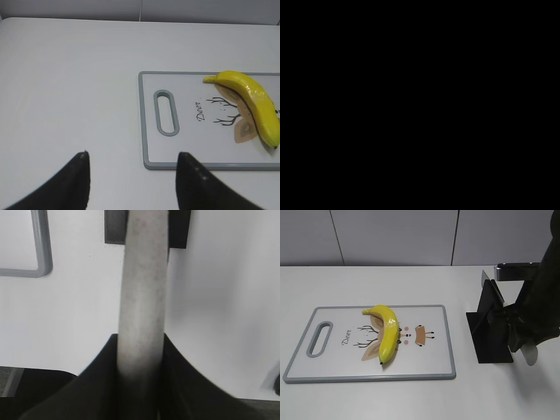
How far away from the viewer does the banana near 254,102 sit? Round it. ~0.43 m
left/right distance from the fingertips to the banana near 254,102
Round it. right 0.23 m
